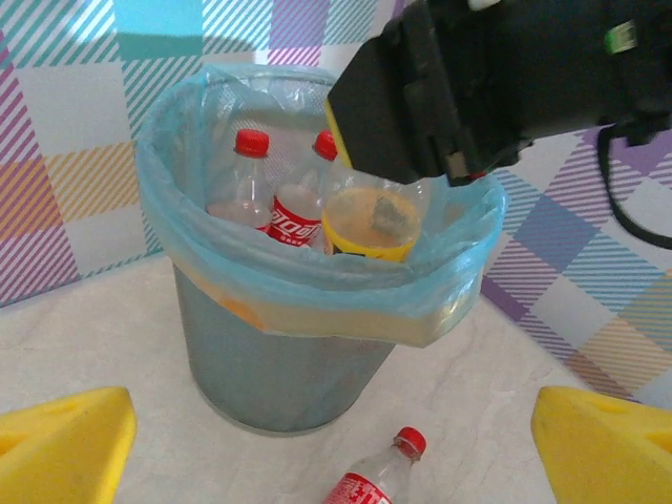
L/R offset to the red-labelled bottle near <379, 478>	Right by 4 cm.
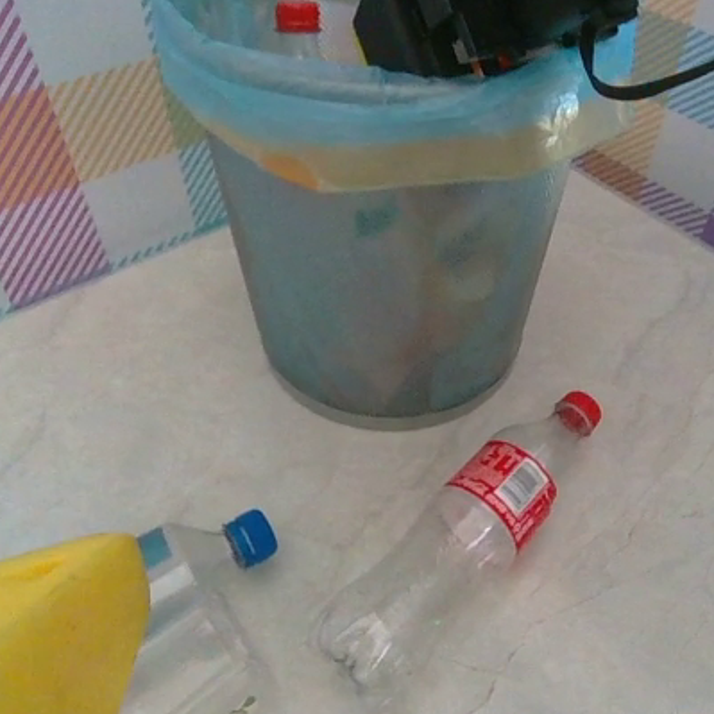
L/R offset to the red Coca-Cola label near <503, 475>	Right by 4 cm.
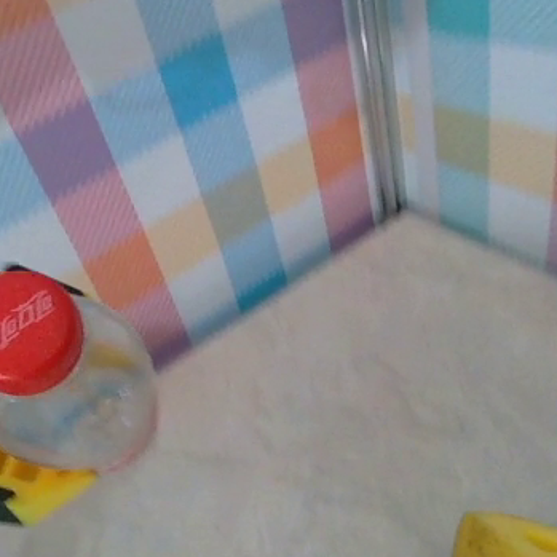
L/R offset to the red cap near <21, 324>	Left by 5 cm.
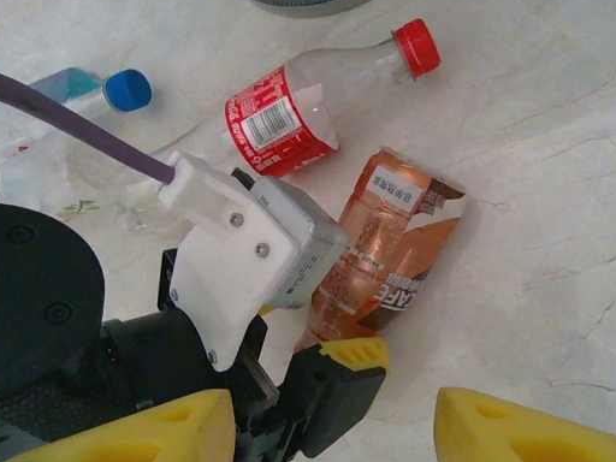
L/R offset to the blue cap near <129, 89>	Left by 16 cm.
